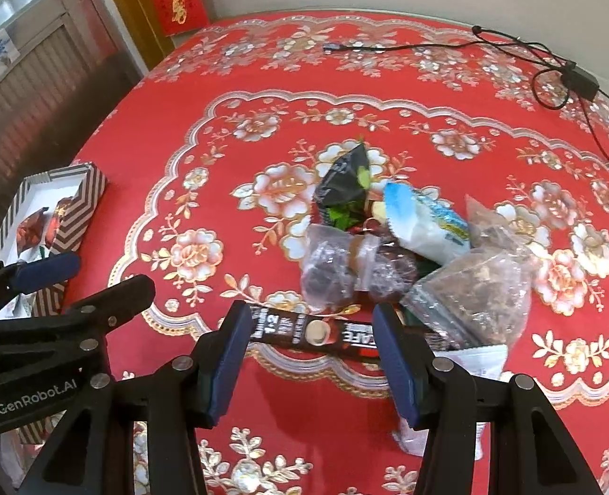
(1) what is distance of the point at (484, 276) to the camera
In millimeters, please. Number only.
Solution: 135
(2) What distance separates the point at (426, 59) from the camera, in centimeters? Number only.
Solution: 30.2
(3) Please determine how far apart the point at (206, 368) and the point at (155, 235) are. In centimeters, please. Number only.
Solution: 19.6
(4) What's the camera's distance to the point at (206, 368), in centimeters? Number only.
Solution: 7.7
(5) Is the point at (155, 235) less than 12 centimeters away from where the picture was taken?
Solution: No.
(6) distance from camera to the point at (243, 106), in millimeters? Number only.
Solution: 296
